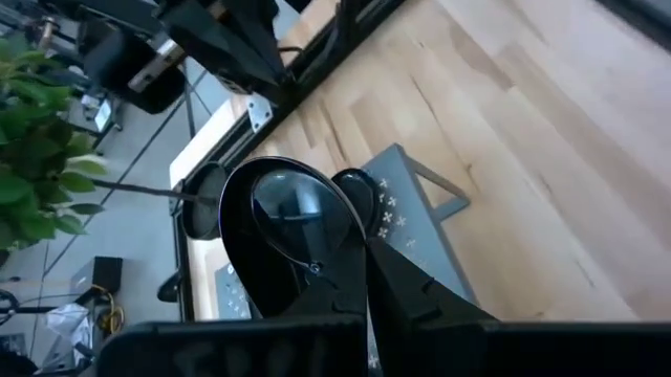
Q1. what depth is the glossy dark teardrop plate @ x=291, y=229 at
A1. 13.5 centimetres

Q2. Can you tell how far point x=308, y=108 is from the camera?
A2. 57.5 centimetres

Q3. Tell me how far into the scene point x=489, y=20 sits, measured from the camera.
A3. 40.5 centimetres

